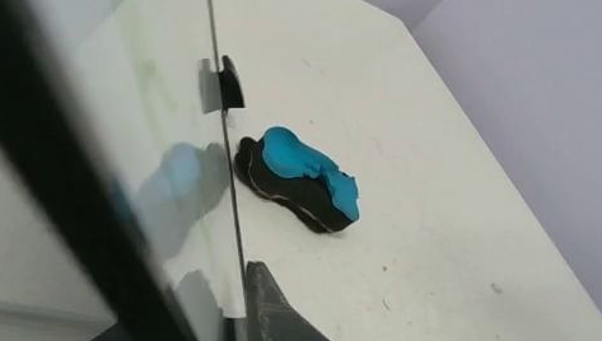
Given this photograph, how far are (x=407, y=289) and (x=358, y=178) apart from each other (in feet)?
0.289

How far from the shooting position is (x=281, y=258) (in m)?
0.290

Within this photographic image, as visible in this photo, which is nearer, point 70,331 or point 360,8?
point 70,331

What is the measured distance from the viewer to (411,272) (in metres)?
0.366

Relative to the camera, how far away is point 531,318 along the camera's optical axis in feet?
1.444

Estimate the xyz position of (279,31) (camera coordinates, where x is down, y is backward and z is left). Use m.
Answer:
(-0.116, -0.471, 0.019)

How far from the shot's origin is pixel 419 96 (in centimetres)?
59.9

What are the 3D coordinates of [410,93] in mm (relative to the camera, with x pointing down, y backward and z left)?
(-78, -584, -110)

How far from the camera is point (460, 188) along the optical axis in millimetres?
510

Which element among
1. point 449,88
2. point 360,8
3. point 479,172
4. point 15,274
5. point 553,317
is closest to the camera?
point 15,274

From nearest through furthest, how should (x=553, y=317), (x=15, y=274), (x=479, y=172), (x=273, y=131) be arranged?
(x=15, y=274) → (x=273, y=131) → (x=553, y=317) → (x=479, y=172)

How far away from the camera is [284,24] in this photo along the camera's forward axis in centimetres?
48.6

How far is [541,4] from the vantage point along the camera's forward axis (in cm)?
66.6

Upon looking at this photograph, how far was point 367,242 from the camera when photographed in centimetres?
35.4

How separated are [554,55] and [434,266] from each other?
0.372 m

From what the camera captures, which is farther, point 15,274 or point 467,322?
point 467,322

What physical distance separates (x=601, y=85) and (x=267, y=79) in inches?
15.58

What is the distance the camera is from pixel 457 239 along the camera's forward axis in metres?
0.442

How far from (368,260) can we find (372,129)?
0.511 feet

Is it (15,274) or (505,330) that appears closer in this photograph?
(15,274)

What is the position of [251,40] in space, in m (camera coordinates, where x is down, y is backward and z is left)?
(-0.099, -0.426, 0.039)

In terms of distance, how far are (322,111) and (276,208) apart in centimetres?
13.6

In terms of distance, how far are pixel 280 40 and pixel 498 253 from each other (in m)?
0.255
